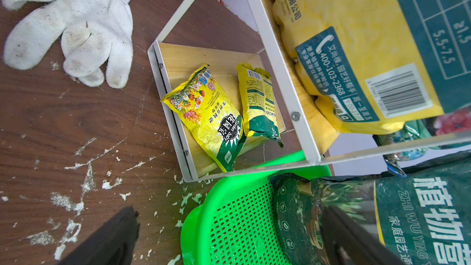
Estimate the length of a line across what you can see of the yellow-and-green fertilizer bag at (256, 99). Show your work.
Real span: about 13.7 cm
Edges: (251, 65), (263, 136)
Span in pixels = sqrt((263 - 251)^2 + (136 - 65)^2) = 72 px
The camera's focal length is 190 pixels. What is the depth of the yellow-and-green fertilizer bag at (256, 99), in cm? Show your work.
Distance from the camera = focal length * real span / span in pixels = 190 * 13.7 / 72 = 36.2 cm
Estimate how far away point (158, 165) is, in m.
0.27
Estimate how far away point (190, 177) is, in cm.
28.8
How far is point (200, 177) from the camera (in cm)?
26.8
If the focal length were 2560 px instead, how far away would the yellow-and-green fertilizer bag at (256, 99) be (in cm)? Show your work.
Distance from the camera = focal length * real span / span in pixels = 2560 * 13.7 / 72 = 487.1 cm
